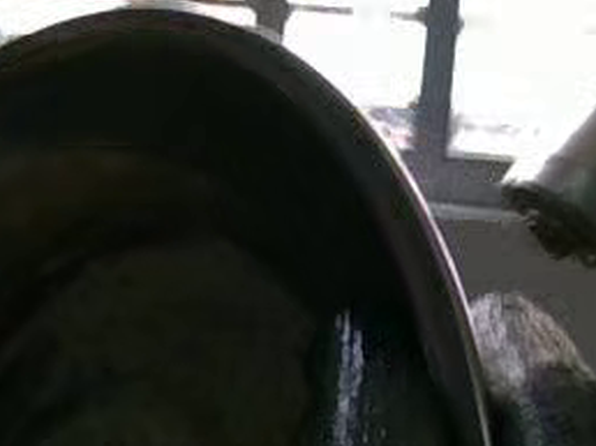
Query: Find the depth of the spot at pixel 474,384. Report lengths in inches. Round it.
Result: around 3 inches
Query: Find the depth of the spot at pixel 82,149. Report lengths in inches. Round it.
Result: around 6 inches
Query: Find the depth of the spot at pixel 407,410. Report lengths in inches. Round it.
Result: around 3 inches
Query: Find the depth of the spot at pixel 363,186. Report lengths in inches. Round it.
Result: around 4 inches
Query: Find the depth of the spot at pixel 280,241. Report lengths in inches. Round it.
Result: around 5 inches
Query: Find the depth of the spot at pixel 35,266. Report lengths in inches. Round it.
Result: around 7 inches
